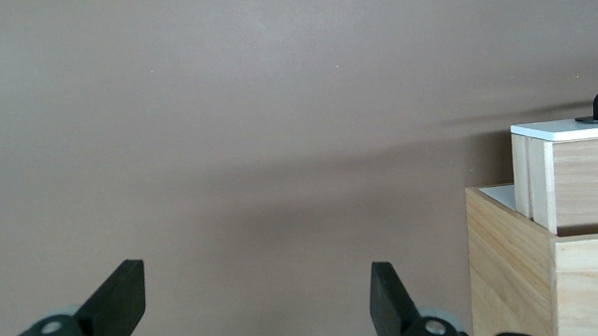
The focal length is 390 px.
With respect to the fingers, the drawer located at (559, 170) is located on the right.
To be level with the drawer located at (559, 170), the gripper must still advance 23.2 cm.
